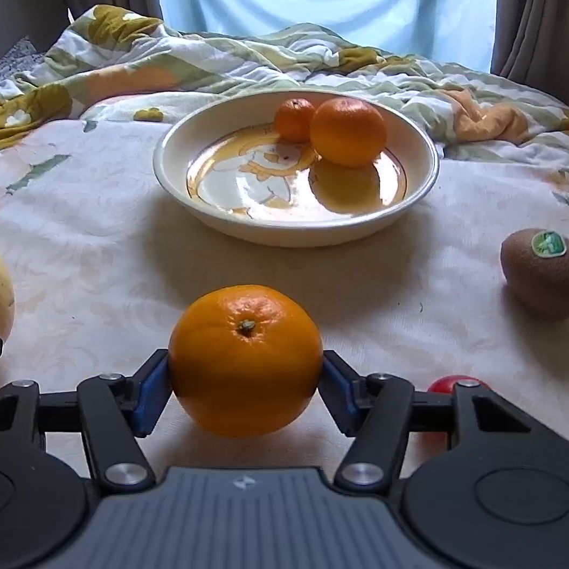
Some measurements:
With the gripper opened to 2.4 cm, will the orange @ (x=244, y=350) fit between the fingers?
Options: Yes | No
No
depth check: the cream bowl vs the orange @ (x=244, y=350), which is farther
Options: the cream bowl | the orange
the cream bowl
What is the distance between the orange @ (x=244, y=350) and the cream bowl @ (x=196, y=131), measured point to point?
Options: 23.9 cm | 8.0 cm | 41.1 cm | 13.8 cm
23.9 cm
